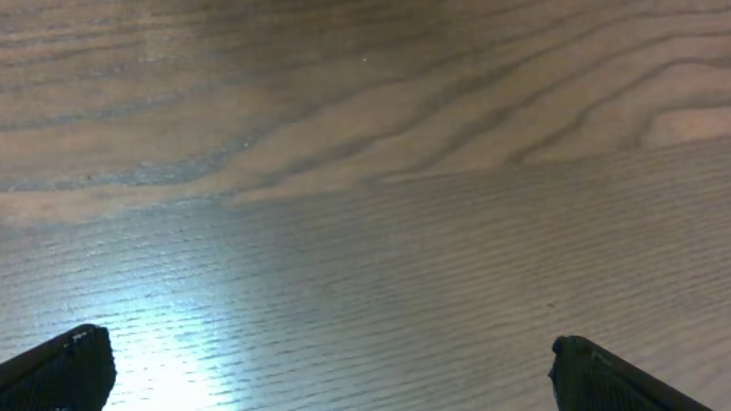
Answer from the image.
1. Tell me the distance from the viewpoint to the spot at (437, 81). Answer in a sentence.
The spot at (437, 81) lies at roughly 23.7 centimeters from the camera.
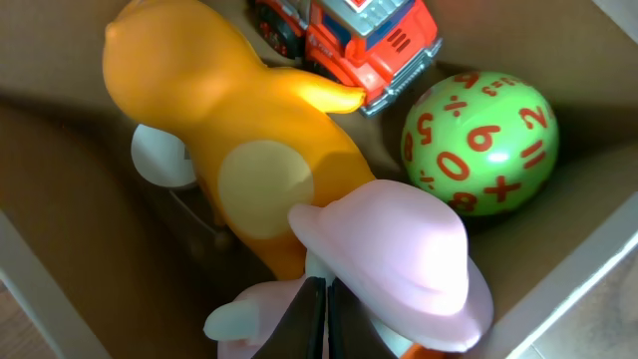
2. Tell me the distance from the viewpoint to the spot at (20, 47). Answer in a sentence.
The spot at (20, 47) lies at roughly 12.2 centimeters from the camera.
